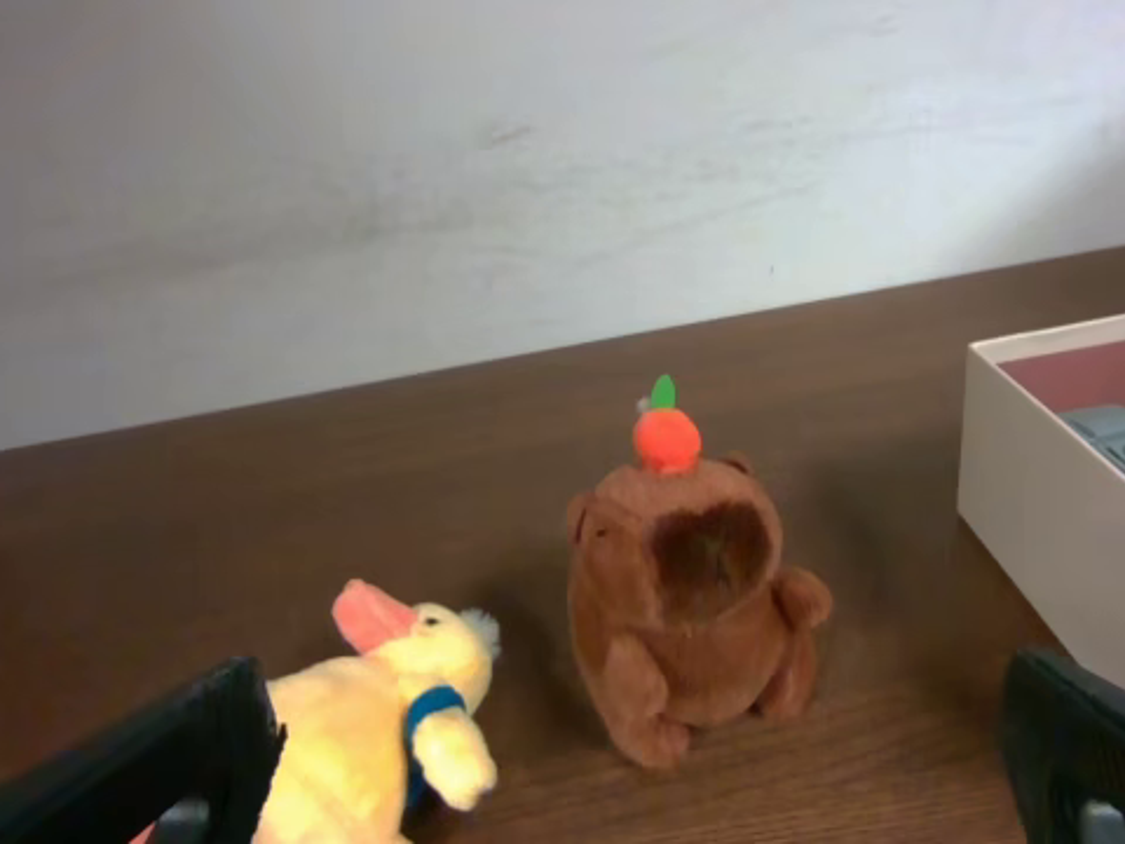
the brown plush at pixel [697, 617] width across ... 3 in.
